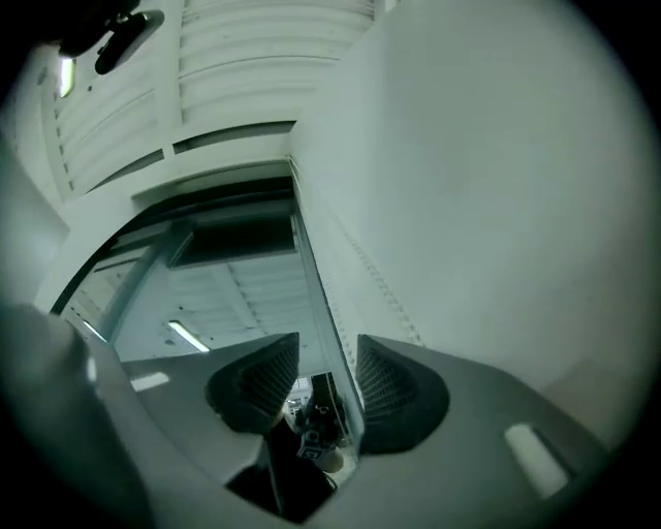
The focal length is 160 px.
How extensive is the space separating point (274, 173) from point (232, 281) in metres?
1.335

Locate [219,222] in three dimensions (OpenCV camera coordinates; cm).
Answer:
(-76.2, -26.3, 92.6)

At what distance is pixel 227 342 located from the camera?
2283mm

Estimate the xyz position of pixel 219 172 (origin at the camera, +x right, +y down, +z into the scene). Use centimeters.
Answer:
(-70.8, -56.8, 79.3)

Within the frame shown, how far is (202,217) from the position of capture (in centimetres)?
87.5

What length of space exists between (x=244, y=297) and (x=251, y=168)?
1632 millimetres

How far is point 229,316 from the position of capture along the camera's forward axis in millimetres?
1936

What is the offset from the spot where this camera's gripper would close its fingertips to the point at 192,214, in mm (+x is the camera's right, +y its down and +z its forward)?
(-937, -371, 734)

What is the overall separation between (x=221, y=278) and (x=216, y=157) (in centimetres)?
128.6

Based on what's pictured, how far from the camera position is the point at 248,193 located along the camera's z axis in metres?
0.911

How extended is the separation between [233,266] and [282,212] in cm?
102.9

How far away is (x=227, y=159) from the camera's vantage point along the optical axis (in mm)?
776

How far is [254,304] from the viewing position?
2.029 m

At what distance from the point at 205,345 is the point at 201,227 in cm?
230.9

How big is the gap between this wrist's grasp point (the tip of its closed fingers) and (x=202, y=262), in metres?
0.890

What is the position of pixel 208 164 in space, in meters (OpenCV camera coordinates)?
(-0.774, -0.609, 0.744)

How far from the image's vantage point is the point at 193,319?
1798 mm

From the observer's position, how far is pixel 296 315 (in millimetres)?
2417

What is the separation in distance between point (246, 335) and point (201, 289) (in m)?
1.131

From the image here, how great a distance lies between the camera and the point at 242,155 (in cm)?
79.5
